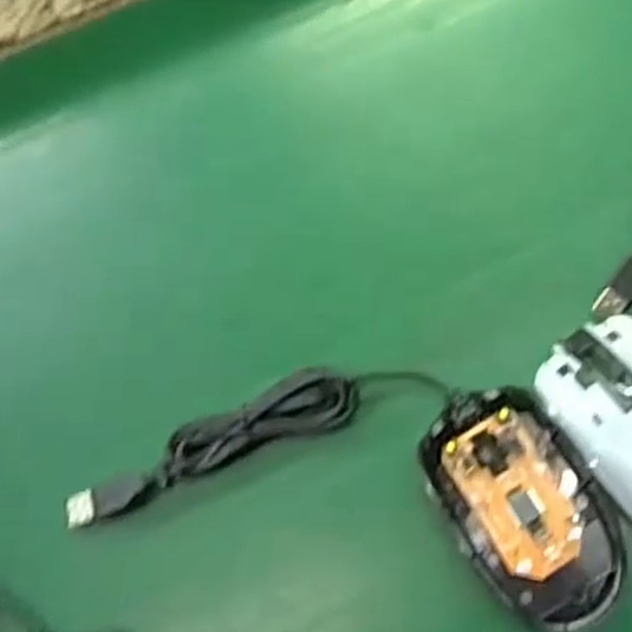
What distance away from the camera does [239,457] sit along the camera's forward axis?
1.203 feet

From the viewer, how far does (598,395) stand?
32.2 cm

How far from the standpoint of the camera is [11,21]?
474 millimetres

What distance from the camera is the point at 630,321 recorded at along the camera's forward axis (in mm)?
344

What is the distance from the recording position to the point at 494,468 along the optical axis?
0.33m

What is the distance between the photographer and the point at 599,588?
314mm

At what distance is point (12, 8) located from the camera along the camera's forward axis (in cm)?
47.8

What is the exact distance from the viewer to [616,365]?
12.83 inches

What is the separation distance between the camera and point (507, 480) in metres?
0.33

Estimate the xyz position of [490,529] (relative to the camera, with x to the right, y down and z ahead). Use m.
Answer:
(0.074, 0.089, 0.329)
